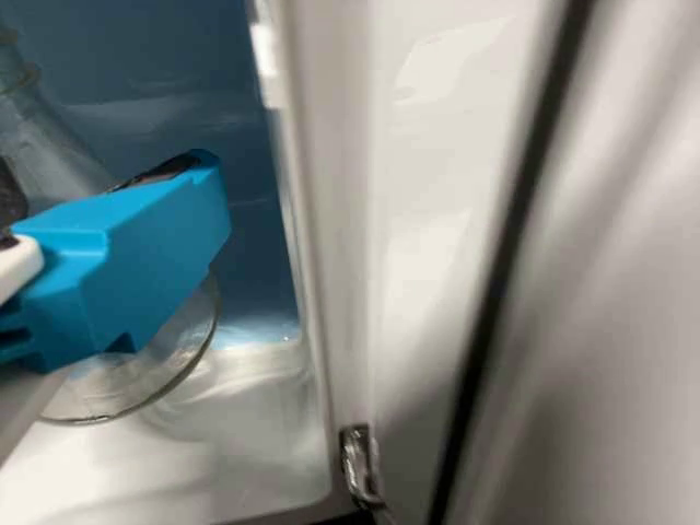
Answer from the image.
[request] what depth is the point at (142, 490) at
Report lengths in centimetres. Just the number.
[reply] 20
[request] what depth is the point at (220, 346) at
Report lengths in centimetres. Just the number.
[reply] 25
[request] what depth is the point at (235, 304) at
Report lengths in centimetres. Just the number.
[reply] 27
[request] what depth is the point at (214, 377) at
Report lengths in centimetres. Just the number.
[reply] 24
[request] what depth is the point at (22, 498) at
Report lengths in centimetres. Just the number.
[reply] 20
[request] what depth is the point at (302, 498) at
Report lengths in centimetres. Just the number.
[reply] 20
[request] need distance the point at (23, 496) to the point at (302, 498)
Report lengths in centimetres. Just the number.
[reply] 12
